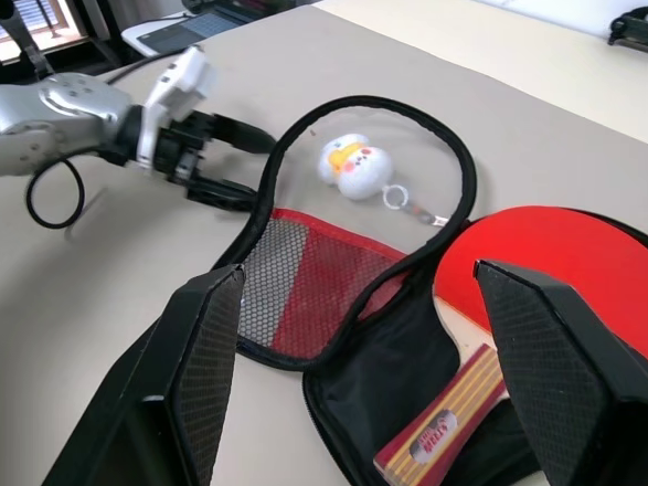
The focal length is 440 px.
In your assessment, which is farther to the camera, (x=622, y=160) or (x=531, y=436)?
(x=622, y=160)

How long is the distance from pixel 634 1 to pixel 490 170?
0.380 meters

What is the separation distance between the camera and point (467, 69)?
0.551m

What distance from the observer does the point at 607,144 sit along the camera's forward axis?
429mm

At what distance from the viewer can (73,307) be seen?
1.067 feet

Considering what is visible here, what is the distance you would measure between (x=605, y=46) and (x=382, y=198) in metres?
0.441

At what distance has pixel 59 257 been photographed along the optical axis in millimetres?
358

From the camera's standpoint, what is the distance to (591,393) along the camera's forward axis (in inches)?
2.51

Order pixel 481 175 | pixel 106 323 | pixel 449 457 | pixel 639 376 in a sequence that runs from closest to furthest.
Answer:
pixel 639 376, pixel 449 457, pixel 106 323, pixel 481 175

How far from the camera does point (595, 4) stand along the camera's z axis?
23.56 inches

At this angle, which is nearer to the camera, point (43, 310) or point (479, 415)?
point (479, 415)

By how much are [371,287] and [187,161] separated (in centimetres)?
18.4

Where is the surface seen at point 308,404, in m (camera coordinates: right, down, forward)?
(-0.009, 0.097, 0.260)

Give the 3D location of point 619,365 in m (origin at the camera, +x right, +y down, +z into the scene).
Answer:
(0.043, 0.018, 0.064)

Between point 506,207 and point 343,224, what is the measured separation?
0.139m

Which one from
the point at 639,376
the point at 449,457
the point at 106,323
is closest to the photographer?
the point at 639,376

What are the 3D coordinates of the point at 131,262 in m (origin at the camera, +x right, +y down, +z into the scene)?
(-0.157, 0.016, 0.352)

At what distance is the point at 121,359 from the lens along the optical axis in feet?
0.220

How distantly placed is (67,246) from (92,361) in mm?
123

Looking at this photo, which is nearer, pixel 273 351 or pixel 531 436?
pixel 531 436

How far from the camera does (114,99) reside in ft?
1.129

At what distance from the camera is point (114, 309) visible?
1.055ft
